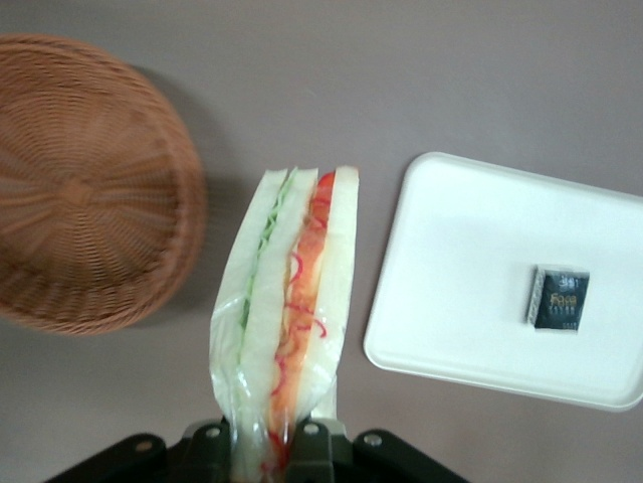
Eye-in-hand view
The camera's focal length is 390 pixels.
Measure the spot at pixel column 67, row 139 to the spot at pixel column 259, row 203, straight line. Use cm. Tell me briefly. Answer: Around 35 centimeters.
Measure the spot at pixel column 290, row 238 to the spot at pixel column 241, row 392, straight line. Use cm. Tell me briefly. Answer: Around 6 centimeters.
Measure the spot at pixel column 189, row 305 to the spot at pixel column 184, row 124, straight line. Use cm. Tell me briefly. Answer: Around 21 centimeters.
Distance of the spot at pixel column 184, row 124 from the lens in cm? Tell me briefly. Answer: The camera is 43 centimeters from the spot at pixel column 184, row 124.
